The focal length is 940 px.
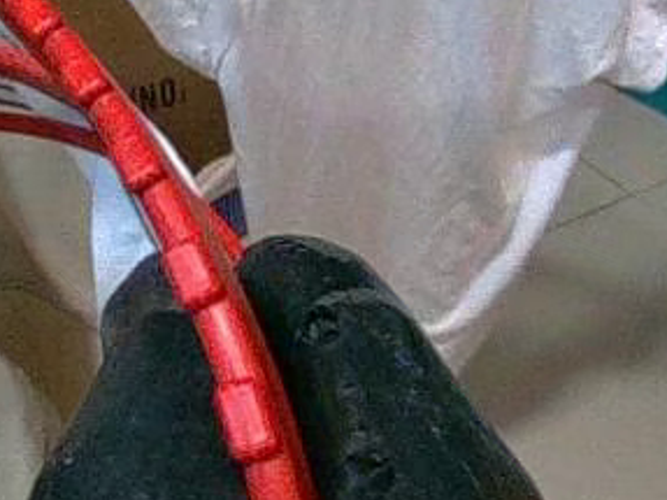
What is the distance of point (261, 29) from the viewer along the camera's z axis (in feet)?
1.92

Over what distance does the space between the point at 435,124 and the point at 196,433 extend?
2.099ft

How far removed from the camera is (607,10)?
65.8cm

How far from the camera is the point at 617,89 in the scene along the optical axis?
2.332 feet

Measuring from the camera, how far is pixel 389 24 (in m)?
0.62

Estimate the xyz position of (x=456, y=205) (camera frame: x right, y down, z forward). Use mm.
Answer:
(91, -35, 745)

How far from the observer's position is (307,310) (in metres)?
0.07

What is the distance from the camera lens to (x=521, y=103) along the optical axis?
0.70 meters

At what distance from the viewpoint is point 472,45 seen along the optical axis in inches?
25.78

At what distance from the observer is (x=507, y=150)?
28.41 inches

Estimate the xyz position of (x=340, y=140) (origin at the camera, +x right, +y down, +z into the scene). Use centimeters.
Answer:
(0.3, -7.7, 66.7)

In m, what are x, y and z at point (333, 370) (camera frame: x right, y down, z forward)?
(0.000, 0.009, 0.069)

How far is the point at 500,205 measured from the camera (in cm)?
75.0

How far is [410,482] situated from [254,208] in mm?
600
